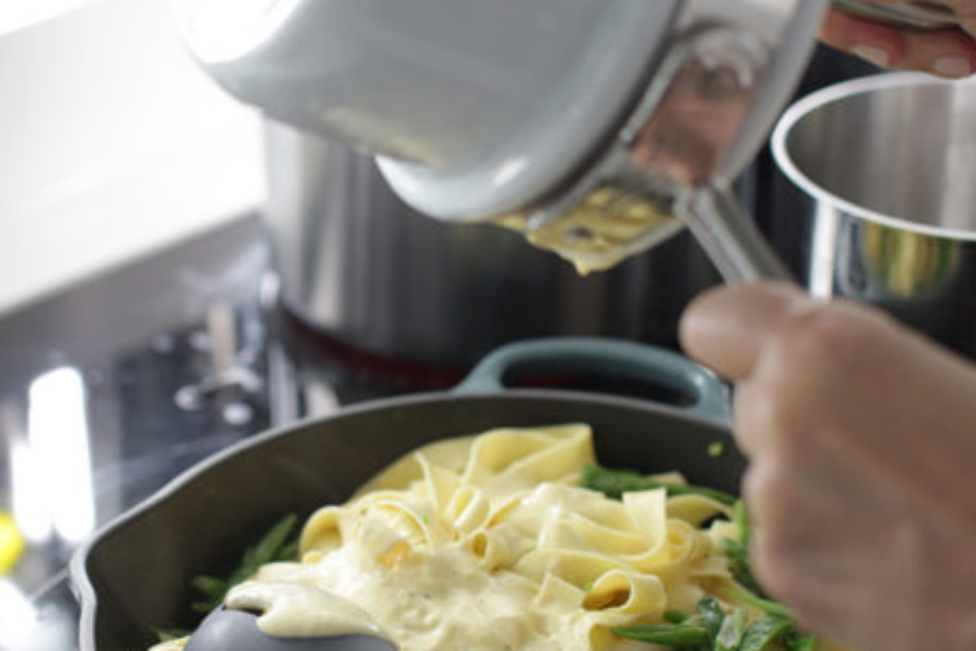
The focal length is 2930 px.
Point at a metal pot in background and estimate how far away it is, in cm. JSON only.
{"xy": [442, 270], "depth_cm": 118.6}
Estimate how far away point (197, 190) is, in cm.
141.9
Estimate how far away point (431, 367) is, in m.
1.217
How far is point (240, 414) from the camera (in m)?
1.200
